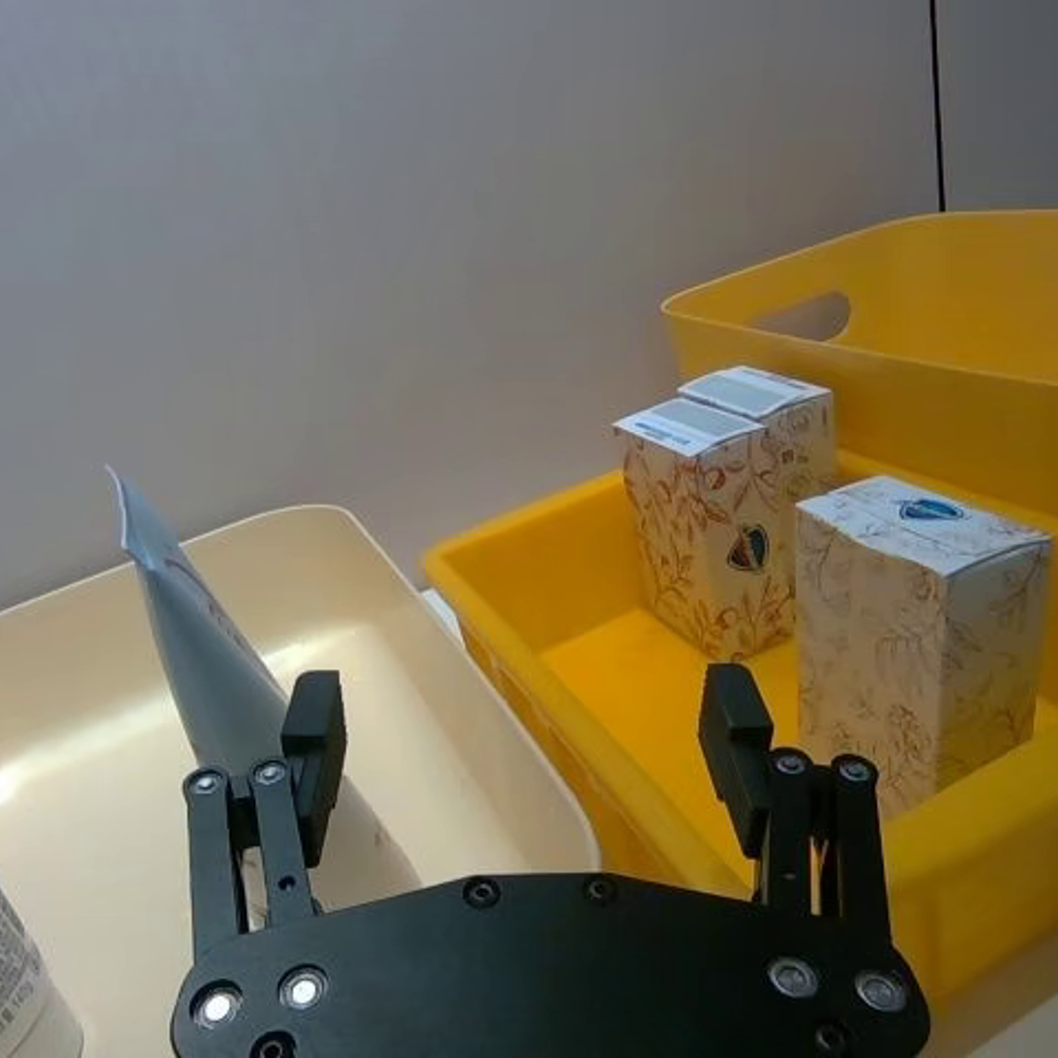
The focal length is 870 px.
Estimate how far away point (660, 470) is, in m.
0.350
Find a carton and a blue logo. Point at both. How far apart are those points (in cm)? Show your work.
Carton: at (920, 605), depth ≈ 22.3 cm
Blue logo: at (915, 508), depth ≈ 24.6 cm
Difference across the image ≈ 2.8 cm
Depth difference = 24.6 - 22.3 = 2.3 cm
Straight-line distance = √(difference across the image² + depth difference²) = √(2.8² + 2.3²) = 3.6 cm
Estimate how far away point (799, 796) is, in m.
0.151
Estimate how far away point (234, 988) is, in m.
0.117
